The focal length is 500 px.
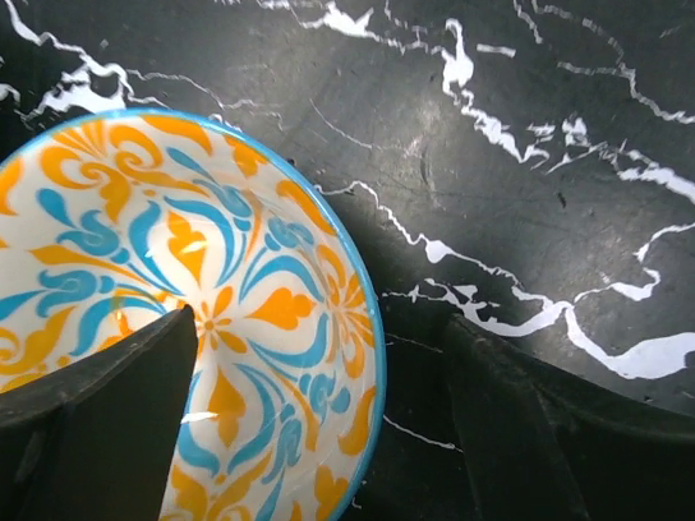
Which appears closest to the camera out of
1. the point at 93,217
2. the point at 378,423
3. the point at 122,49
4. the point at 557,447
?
the point at 557,447

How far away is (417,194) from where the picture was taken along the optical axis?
0.521 ft

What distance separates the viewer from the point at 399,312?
0.161m

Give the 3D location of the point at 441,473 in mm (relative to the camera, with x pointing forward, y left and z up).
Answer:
(160, -30, -68)

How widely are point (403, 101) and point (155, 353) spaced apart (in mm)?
105

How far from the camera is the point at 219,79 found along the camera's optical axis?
169 millimetres

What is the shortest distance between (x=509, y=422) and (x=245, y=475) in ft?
0.266

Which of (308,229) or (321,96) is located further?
(321,96)

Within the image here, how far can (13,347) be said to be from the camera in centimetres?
14.1

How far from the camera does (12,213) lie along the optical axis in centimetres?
12.9

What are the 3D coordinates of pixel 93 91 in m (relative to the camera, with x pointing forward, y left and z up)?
(0.177, 0.093, 0.062)

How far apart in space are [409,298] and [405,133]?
0.170 feet

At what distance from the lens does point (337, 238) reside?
0.355ft

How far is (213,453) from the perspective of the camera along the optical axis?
154 millimetres

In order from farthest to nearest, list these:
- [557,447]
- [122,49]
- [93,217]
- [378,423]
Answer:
[122,49]
[93,217]
[378,423]
[557,447]

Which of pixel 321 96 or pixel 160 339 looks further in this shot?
pixel 321 96

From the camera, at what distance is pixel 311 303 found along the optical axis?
150mm

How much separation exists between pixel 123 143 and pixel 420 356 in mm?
106

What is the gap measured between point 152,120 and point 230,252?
53 mm

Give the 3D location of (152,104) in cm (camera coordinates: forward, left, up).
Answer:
(17.4, 6.9, 5.5)

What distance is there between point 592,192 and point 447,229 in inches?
1.69

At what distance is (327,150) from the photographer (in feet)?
0.536

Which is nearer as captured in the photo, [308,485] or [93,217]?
[308,485]
